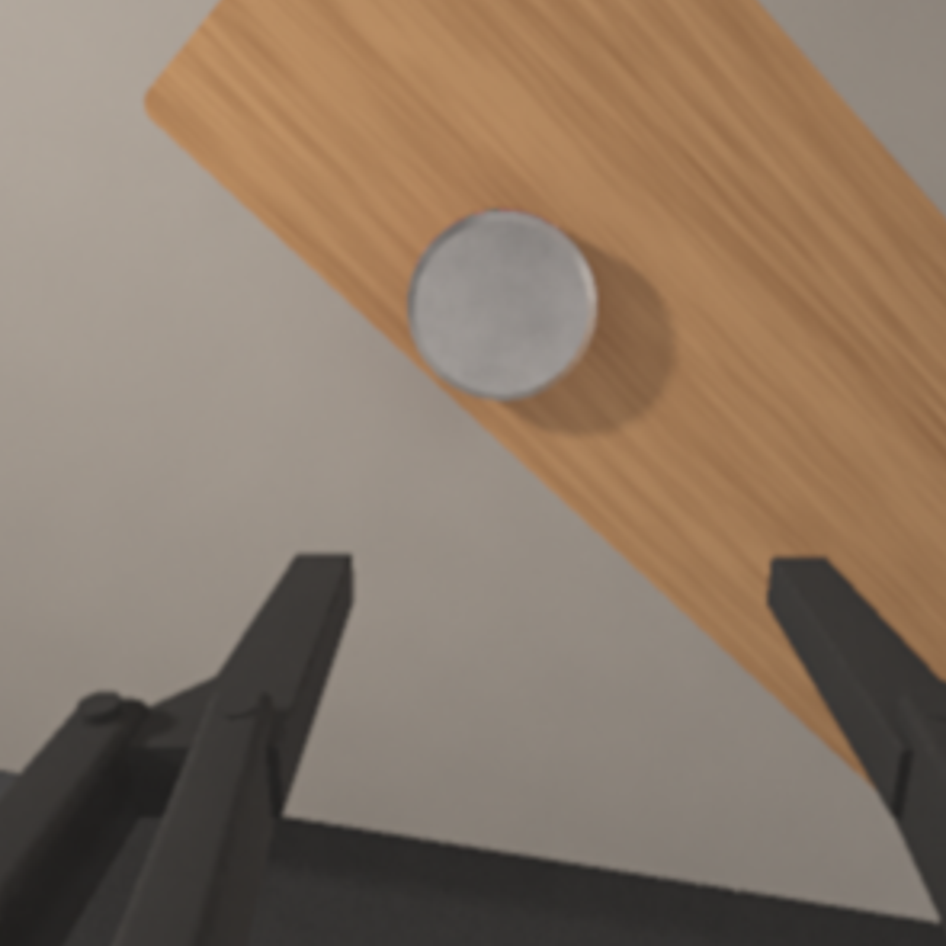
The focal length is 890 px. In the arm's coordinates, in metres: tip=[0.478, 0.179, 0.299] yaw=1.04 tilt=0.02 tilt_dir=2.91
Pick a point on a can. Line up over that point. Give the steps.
Can: pixel (501, 306)
Spot straight below the gripper: (527, 322)
Error right in the image ≈ -0.011 m
Error up in the image ≈ 0.007 m
Image right, in the arm's axes = (cos(yaw), sin(yaw)) = (cos(1.04), sin(1.04)) = (0.506, 0.862)
Image up, in the arm's axes = (-sin(yaw), cos(yaw)) = (-0.862, 0.506)
Move = error right × image right + error up × image up = -0.011 × (0.506, 0.862) + 0.007 × (-0.862, 0.506) = (-0.012, -0.006) m
Goal = tip + move = (0.478, 0.179) + (-0.012, -0.006) = (0.466, 0.173) m
Distance to move = √((-0.012)² + (-0.006)²) = 0.013 m
Lined up before the move (within 0.02 m)? 0.013 < 0.02, so yes
